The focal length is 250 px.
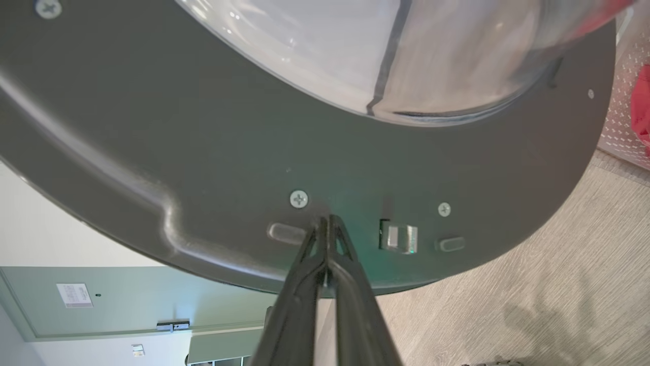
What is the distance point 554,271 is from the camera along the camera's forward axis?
43.6 centimetres

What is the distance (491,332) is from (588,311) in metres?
0.201

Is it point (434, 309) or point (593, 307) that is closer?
point (593, 307)

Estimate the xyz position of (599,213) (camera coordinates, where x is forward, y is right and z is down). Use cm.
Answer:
(38.3, 45.0, 4.5)

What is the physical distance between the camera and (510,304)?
503 millimetres

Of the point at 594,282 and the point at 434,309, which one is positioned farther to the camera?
the point at 434,309

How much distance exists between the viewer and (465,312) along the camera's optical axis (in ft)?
1.958

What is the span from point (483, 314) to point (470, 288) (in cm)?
5.9

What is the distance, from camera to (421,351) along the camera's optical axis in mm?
727

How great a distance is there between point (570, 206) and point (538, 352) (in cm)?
28.1

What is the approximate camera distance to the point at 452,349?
623 millimetres

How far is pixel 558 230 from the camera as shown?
0.435m

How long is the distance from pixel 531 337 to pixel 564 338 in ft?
0.195

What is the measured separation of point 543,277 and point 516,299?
75 mm

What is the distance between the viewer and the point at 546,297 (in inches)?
17.42

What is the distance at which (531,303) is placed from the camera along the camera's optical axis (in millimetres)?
465

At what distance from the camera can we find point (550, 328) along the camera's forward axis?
16.96 inches

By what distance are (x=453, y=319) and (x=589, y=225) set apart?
15.04 inches

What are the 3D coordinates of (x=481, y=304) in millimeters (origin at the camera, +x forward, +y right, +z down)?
(562, 363, 274)

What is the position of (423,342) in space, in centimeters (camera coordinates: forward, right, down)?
(72.1, 29.3, 46.3)
